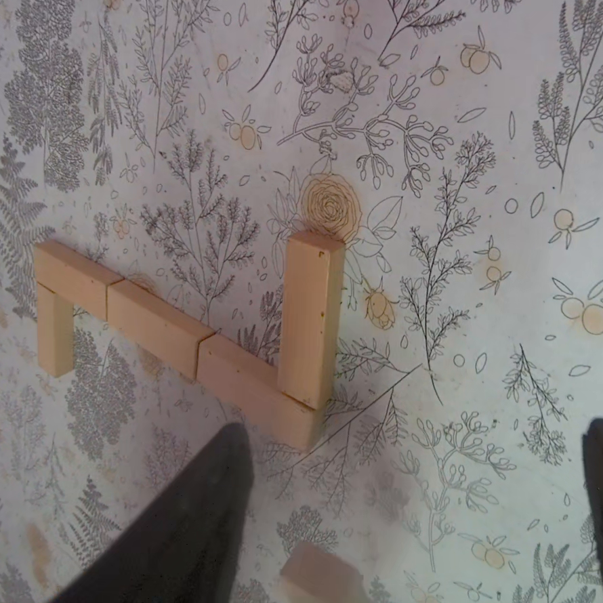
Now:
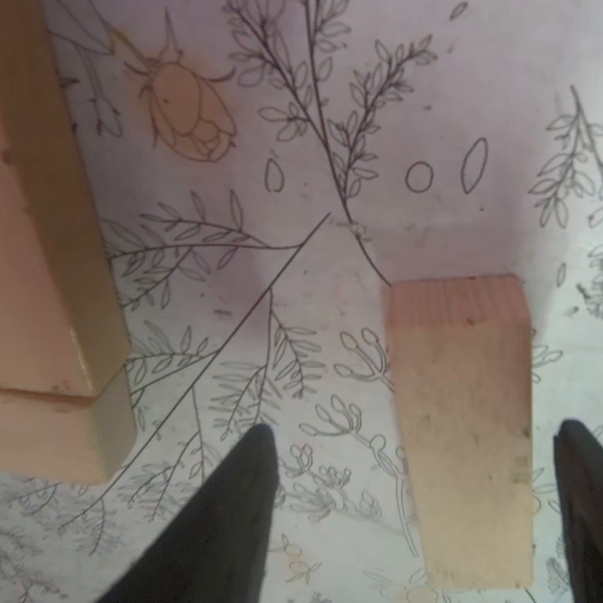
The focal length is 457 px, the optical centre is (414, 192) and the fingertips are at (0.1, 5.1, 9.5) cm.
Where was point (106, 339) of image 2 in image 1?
[326, 388]
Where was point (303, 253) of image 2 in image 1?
[409, 377]
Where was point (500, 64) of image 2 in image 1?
[493, 328]
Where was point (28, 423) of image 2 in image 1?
[290, 412]
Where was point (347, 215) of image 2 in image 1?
[428, 366]
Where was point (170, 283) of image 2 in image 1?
[355, 371]
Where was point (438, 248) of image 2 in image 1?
[462, 393]
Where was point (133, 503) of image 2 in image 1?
[305, 475]
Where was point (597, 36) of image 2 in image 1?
[530, 329]
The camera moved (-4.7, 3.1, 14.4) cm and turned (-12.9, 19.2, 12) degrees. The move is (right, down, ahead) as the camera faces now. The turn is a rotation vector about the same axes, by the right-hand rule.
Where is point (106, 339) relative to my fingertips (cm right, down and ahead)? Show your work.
Same point in image 1: (326, 388)
Lens distortion: small, but non-square pixels can throw off triangulation
Estimated depth: about 11.0 cm
Right of the camera: about -7.4 cm
Down from the camera: about 3.3 cm
From the fingertips = (right, down, depth) - fingertips = (-7.4, 3.3, 11.0) - (0.1, 5.1, 9.5) = (-7.5, -1.8, 1.5) cm
Would the fingertips close on that exact spot? no
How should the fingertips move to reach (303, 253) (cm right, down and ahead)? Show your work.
Same point in image 1: (409, 377)
Lens distortion: small, but non-square pixels can throw off triangulation
Estimated depth: about 10.5 cm
Right of the camera = (x - centre x) * depth / focal length = (303 - 414) * 10.5 / 457 = -2.6 cm
Down from the camera = (y - centre y) * depth / focal length = (253 - 192) * 10.5 / 457 = 1.4 cm
From the fingertips = (right, down, depth) - fingertips = (-2.6, 1.4, 10.5) - (0.1, 5.1, 9.5) = (-2.7, -3.7, 1.0) cm
Would the fingertips close on that exact spot? no
